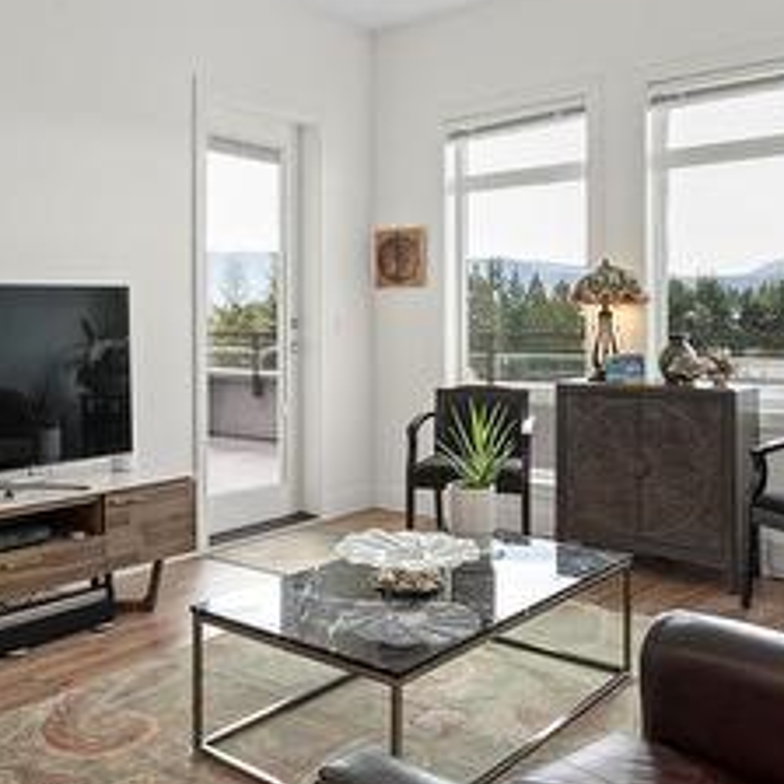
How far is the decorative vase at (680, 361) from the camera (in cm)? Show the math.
Edges: (683, 332), (683, 385)
Physical span ≈ 23.7 cm
Span in pixels = 385 - 332 = 53 px
Focal length ≈ 900 px
Depth = focal length * physical span / span in pixels = 900 * 23.7 / 53 = 402.5 cm
